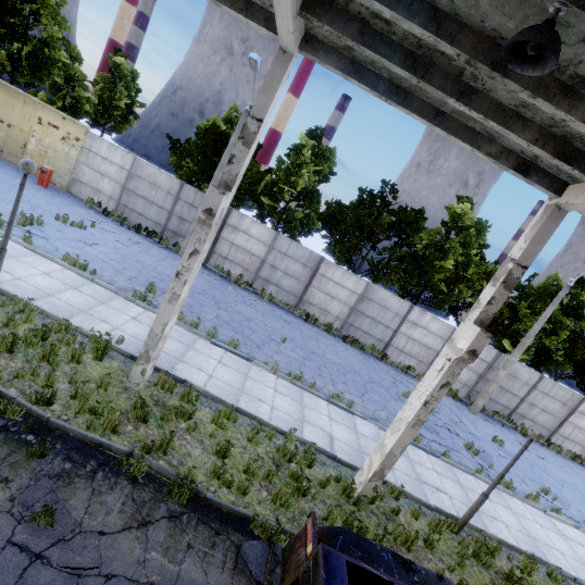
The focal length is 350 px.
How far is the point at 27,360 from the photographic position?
22.8 feet

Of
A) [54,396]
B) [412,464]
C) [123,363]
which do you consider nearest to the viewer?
[54,396]

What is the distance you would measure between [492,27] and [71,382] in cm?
897

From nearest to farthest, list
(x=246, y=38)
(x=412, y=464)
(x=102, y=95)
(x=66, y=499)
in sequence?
(x=66, y=499) → (x=412, y=464) → (x=102, y=95) → (x=246, y=38)

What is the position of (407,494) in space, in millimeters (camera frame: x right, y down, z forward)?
(3070, 5436, 9261)

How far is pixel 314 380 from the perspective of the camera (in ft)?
43.8

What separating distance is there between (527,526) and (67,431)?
13.6 metres

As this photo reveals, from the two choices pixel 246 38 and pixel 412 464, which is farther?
pixel 246 38

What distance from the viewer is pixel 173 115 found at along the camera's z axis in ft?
257

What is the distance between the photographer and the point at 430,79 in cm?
560

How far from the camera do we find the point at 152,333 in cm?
749

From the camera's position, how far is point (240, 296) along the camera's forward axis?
18600mm

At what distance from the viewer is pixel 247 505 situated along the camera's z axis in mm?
6424

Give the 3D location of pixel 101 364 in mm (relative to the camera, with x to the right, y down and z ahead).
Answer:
(-4481, 1710, 7975)

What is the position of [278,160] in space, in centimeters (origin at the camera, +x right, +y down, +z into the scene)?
(-95, -881, 2363)

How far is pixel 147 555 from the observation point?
15.6 feet

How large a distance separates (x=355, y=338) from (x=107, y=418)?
1675 cm

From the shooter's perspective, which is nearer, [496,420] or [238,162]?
[238,162]

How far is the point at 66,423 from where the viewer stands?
6.07 metres

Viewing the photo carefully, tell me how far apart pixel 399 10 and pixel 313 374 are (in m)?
11.5

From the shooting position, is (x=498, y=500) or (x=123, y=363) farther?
(x=498, y=500)

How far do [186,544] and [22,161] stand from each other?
8.08 m

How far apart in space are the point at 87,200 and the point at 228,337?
13.5 metres
